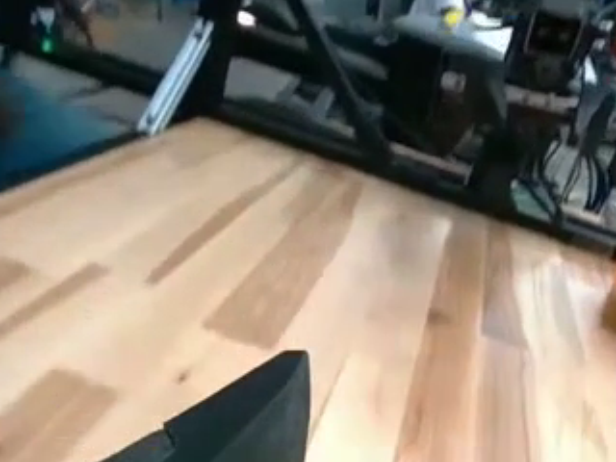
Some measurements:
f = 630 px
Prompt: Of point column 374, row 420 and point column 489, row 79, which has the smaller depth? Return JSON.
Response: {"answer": "point column 374, row 420"}

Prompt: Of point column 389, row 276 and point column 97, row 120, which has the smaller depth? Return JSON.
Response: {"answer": "point column 389, row 276"}

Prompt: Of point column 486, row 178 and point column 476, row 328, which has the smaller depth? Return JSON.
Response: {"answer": "point column 476, row 328"}

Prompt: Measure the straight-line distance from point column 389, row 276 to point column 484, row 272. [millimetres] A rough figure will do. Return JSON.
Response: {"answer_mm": 109}

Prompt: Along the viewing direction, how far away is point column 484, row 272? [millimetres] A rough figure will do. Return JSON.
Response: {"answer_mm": 552}

